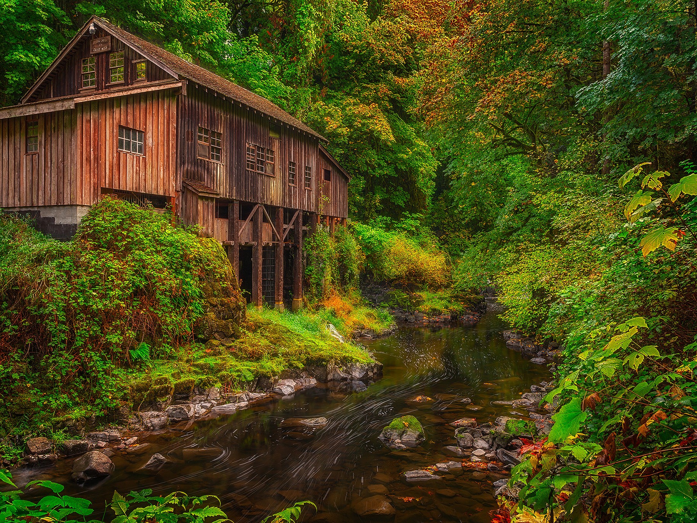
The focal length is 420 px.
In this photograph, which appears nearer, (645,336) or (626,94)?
(645,336)

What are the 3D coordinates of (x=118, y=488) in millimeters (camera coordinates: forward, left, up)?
(6676, 3605, -3564)

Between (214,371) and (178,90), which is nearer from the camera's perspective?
(214,371)

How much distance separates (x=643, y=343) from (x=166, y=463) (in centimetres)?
758

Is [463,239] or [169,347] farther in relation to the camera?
[463,239]

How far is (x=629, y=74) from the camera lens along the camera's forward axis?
8373 millimetres

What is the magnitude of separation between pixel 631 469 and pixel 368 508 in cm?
480

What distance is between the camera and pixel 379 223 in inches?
1094

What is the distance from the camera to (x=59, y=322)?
859 cm

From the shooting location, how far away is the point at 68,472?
7041mm

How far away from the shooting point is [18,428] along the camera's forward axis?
24.9 ft

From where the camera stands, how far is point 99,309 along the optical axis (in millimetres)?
9109

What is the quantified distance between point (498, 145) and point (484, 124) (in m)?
1.84

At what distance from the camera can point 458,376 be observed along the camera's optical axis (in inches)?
530

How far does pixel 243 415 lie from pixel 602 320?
796cm

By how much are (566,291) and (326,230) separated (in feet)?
52.3

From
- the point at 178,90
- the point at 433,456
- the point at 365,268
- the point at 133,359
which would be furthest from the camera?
the point at 365,268

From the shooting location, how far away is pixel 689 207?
435 cm

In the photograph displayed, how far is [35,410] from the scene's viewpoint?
7.88 metres

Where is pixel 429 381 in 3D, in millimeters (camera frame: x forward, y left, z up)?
(13030, -2497, -3720)

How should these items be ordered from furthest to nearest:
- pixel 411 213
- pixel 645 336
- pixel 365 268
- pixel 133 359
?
pixel 411 213
pixel 365 268
pixel 133 359
pixel 645 336

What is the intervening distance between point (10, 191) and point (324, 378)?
1092cm

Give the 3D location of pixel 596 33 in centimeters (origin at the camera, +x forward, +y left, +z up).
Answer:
(1120, -663, 608)
